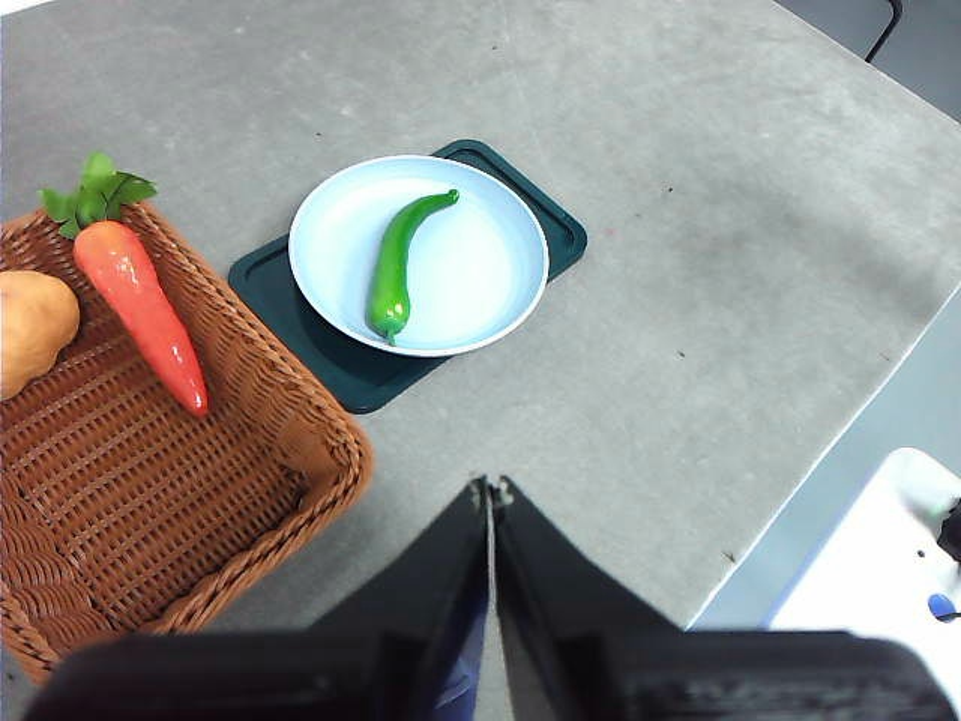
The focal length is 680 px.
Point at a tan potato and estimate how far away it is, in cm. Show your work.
Position in the image: (30, 326)
Edges: (40, 274), (40, 376)
Size in the image = 376 - 274 = 102 px
Actual size: about 6.3 cm
Distance from the camera = focal length * actual size / size in the image = 680 * 6.3 / 102 = 42.0 cm
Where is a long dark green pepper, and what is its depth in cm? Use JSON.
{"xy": [400, 262], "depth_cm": 52.2}
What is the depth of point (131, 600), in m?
0.384
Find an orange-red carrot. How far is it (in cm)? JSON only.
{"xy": [143, 307], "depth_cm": 43.6}
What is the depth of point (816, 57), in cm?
80.7
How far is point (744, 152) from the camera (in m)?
0.696
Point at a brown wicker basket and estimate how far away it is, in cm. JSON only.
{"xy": [143, 509], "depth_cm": 41.3}
